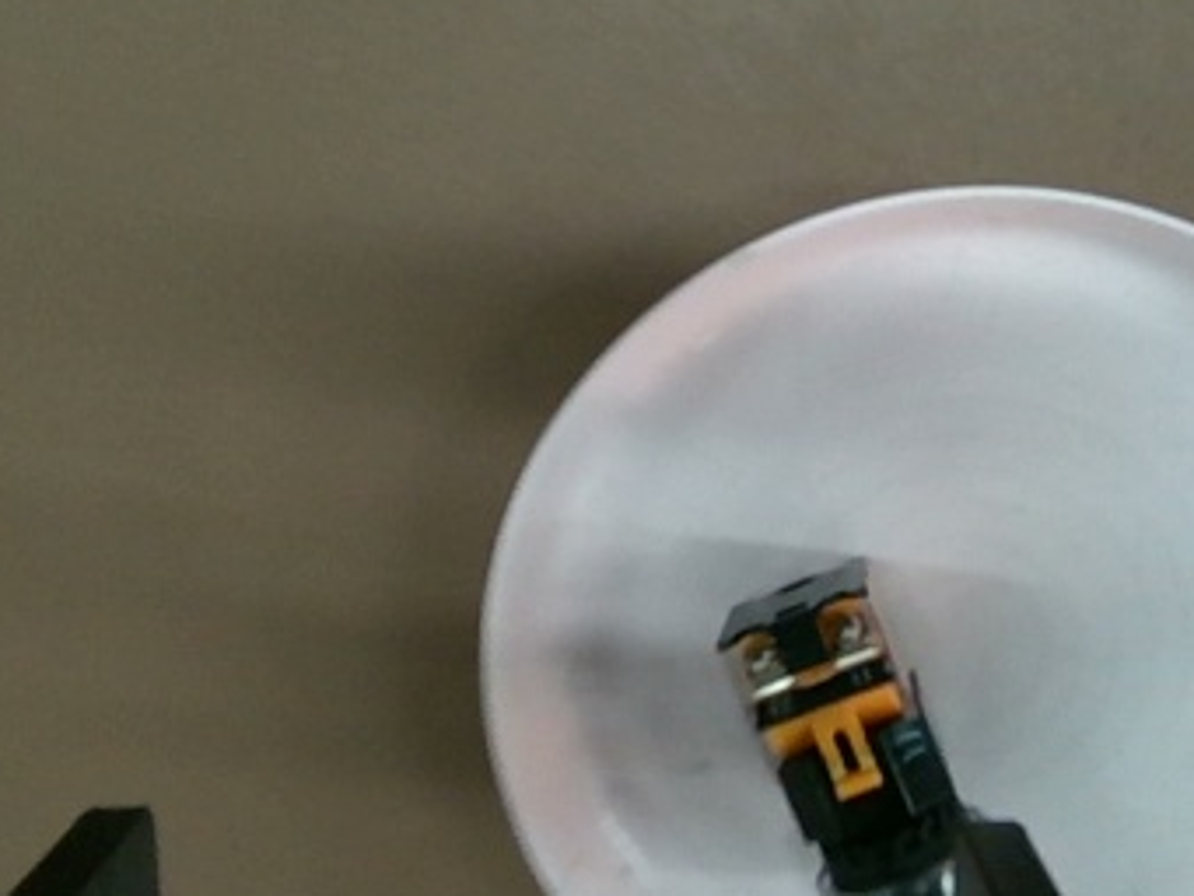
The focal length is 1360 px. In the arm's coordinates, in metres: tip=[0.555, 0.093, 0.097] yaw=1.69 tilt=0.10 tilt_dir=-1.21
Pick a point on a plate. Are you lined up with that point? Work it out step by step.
Plate: at (1157, 512)
Spot straight below the gripper: (649, 588)
Gap right in the picture ≈ 0.097 m
Gap up in the picture ≈ 0.016 m
Picture right, in the arm's axes = (cos(yaw), sin(yaw)) = (cos(1.69), sin(1.69)) = (-0.119, 0.993)
Picture up, in the arm's axes = (-sin(yaw), cos(yaw)) = (-0.993, -0.119)
Move = gap right × picture right + gap up × picture up = 0.097 × (-0.119, 0.993) + 0.016 × (-0.993, -0.119) = (-0.027, 0.094) m
Target = tip + move = (0.555, 0.093) + (-0.027, 0.094) = (0.528, 0.187) m
Length of the move = √((-0.027)² + 0.094²) = 0.098 m
Lined up (within 0.02 m)? 0.098 ≥ 0.02, so no
